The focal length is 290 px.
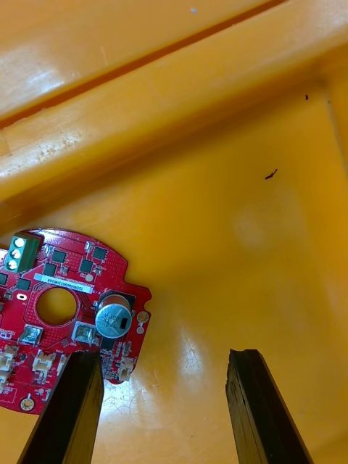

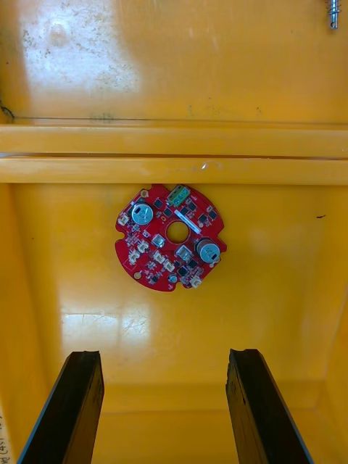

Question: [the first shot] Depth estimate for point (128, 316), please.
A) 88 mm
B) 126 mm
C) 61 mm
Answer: B

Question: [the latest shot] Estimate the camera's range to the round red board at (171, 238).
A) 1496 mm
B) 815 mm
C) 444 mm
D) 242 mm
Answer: D

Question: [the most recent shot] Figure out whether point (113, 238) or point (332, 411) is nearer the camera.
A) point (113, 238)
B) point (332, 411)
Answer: A

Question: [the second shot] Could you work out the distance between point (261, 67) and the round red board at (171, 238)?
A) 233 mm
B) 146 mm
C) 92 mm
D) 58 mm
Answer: B

